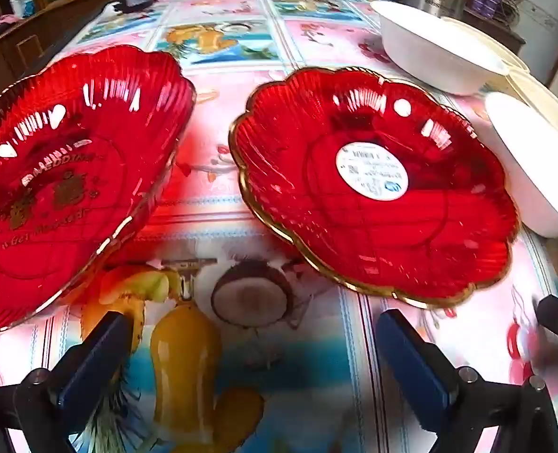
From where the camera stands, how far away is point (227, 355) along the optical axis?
10.5 cm

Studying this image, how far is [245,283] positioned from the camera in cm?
12.3

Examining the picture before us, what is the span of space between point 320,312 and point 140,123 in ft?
0.512

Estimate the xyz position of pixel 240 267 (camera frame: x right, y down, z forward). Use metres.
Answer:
(-0.017, 0.018, 0.126)

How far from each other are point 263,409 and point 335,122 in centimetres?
16.6

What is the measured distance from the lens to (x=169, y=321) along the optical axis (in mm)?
110

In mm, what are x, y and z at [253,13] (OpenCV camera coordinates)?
(-26, -281, 309)

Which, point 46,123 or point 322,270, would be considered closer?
point 322,270

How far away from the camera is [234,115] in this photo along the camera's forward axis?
0.181 meters

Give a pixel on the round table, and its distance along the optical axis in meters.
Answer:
(266, 390), 0.099 meters

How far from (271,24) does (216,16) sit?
0.081m

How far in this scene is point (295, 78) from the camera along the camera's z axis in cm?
16.8

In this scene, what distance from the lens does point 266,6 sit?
0.331 metres

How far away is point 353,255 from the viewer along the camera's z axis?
13.2 centimetres

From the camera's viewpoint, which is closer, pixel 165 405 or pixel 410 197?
pixel 165 405

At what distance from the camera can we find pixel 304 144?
16.7 centimetres

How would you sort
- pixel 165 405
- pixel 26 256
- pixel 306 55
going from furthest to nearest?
pixel 306 55
pixel 26 256
pixel 165 405

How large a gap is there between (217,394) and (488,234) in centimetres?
16.4
